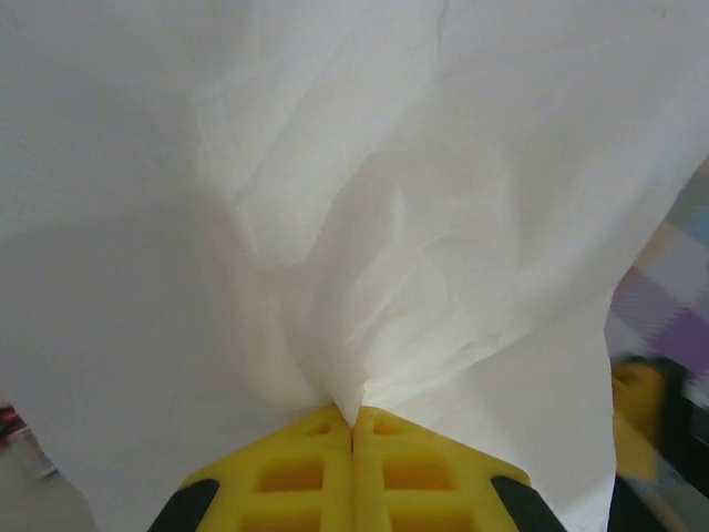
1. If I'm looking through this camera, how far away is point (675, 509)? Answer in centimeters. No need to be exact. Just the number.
70
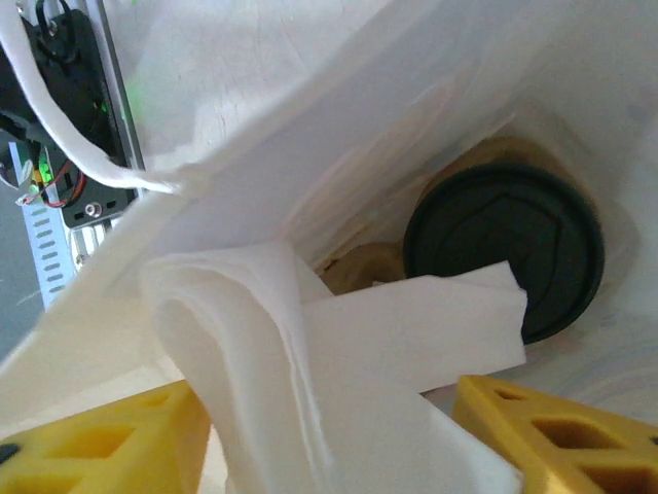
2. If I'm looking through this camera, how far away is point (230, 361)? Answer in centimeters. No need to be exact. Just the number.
8
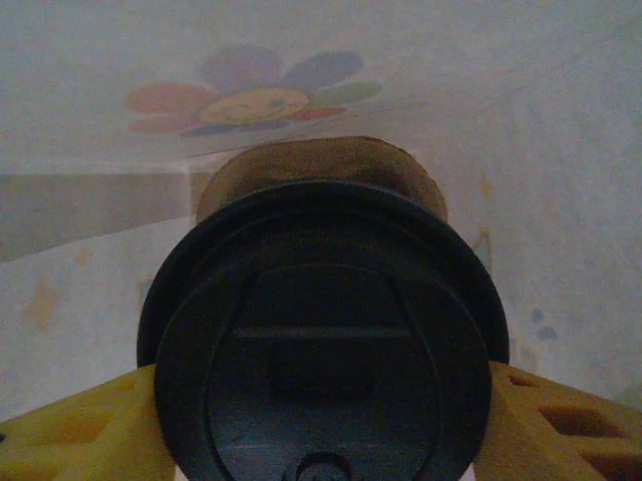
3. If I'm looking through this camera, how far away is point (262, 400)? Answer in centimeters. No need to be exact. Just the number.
8
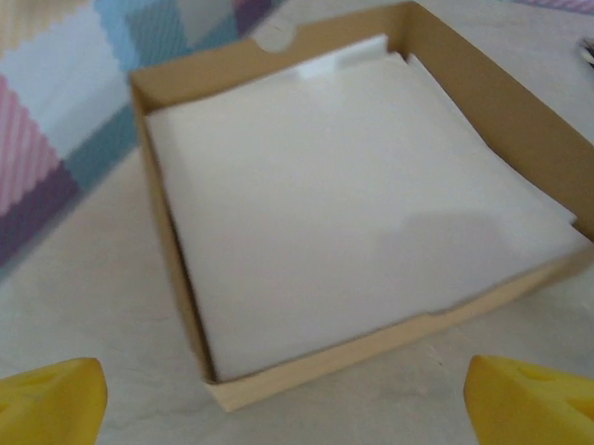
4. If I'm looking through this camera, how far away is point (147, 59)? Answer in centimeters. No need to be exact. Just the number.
36
